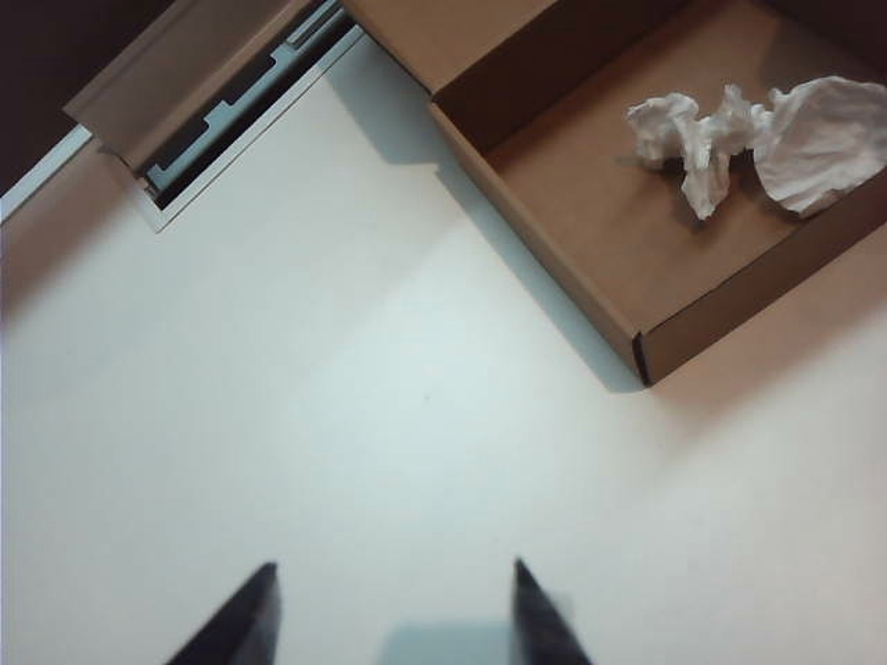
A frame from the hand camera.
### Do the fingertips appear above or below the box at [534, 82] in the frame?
below

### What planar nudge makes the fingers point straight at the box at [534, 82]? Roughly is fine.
right 0.05 metres and up 0.03 metres

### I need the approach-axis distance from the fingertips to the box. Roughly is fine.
0.33 metres

